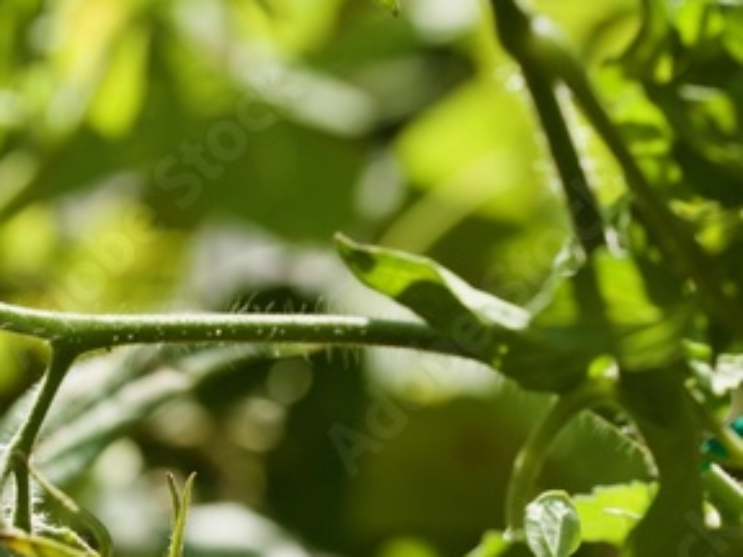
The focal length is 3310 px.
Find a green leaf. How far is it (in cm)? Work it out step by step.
Location: (491, 318)
Edge pixels: (336, 243), (607, 357)
Size in pixels = √((607 - 336)² + (357 - 243)²) = 294 px
Actual size ≈ 4.6 cm
Depth = focal length × actual size / size in pixels = 3310 × 4.6 / 294 = 51.8 cm
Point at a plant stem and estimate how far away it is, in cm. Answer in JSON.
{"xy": [184, 328], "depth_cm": 57.1}
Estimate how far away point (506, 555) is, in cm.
50.5
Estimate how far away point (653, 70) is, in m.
0.535
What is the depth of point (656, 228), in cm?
51.5
